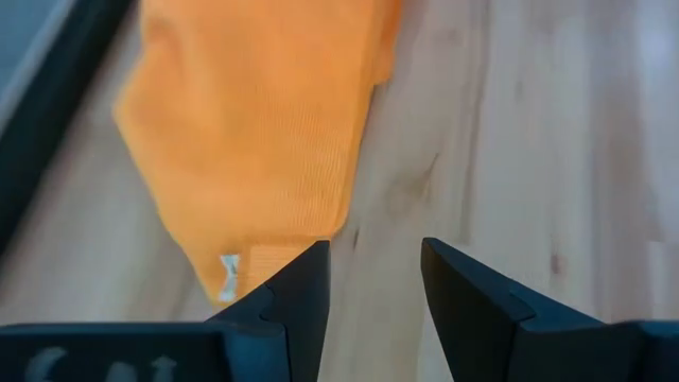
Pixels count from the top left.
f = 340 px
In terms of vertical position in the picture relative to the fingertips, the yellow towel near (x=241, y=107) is further up.
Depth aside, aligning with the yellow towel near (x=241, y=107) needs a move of 6.8 cm to the left and 3.5 cm up.
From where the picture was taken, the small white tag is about 17.0 cm away.
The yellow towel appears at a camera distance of 19.4 cm.
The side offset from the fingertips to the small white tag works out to 6.6 cm to the left.
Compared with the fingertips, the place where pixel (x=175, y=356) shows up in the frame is lower.
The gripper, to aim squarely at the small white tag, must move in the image down.
